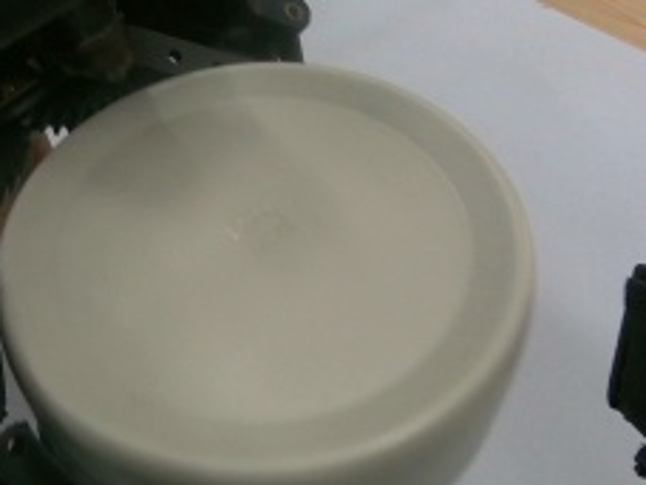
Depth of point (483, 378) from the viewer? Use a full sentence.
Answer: Point (483, 378) sits 8.6cm from the camera.
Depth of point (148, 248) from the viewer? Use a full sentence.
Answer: Point (148, 248) sits 9.8cm from the camera.
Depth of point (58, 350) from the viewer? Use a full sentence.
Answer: Point (58, 350) sits 8.5cm from the camera.
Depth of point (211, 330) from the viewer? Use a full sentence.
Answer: Point (211, 330) sits 9.0cm from the camera.
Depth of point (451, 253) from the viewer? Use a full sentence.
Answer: Point (451, 253) sits 10.0cm from the camera.
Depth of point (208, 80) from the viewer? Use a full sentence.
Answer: Point (208, 80) sits 11.9cm from the camera.
